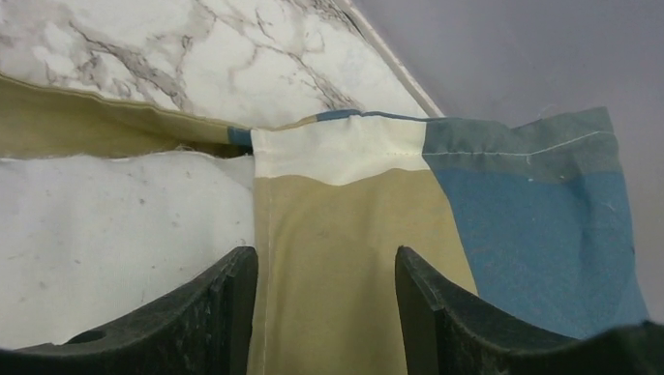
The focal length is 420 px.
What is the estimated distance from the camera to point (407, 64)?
1.425 feet

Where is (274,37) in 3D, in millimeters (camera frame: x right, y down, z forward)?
(-51, -134, 380)

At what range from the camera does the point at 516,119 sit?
1.277 feet

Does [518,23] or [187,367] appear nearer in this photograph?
[187,367]

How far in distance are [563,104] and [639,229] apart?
0.136 metres

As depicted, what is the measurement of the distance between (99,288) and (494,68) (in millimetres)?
356

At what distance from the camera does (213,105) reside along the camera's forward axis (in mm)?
335

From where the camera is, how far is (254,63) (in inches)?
14.27

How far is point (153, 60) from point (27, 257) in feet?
0.540

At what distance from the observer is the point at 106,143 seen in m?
0.289

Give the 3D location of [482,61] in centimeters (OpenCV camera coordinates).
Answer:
(13.6, -11.4, 37.9)

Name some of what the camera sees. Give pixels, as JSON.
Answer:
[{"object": "pillowcase", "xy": [527, 209]}]

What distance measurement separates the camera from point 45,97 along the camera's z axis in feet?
0.898

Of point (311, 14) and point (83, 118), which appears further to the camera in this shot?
point (311, 14)

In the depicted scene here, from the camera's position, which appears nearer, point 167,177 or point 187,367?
point 187,367

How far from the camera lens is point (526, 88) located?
0.366 m

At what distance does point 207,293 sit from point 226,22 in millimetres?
319

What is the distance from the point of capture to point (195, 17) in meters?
0.353
